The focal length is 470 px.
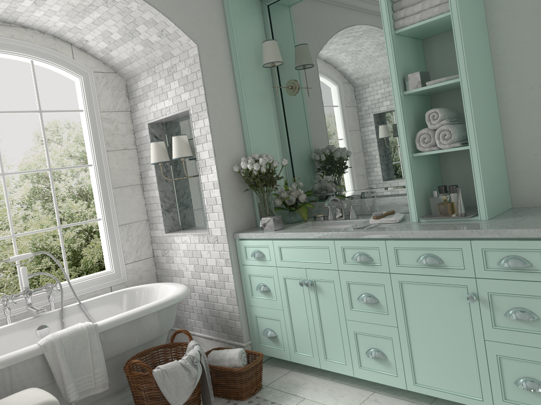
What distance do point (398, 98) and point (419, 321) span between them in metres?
1.42

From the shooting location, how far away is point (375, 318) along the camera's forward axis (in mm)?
3080

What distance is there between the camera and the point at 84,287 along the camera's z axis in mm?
4250

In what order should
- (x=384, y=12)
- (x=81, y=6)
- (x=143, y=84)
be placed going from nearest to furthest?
(x=384, y=12)
(x=81, y=6)
(x=143, y=84)

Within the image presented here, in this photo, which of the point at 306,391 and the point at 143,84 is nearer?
the point at 306,391

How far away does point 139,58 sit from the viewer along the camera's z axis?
431 cm

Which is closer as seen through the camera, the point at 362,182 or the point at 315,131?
the point at 362,182

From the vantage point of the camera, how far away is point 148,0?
11.8 ft

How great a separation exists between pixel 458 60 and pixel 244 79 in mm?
1932

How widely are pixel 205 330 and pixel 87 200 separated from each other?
20.2 ft

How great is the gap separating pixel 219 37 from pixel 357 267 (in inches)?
90.5

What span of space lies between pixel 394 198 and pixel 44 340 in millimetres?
2653

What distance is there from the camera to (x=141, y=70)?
4.48 meters

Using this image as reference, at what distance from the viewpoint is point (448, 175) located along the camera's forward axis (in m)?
3.36

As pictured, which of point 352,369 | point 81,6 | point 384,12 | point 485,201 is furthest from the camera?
point 81,6

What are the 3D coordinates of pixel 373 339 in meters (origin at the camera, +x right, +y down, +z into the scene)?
(0.69, 1.05, 3.12)

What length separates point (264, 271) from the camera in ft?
12.4

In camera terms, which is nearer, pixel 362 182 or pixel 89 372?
pixel 89 372

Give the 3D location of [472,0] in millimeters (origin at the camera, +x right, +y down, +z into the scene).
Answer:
(1249, -1133, 2900)

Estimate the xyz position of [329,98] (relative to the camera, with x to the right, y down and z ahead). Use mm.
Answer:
(506, -721, 3986)

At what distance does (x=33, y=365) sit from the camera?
294cm

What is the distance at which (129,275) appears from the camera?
457cm

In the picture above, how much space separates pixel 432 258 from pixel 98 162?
3168 mm
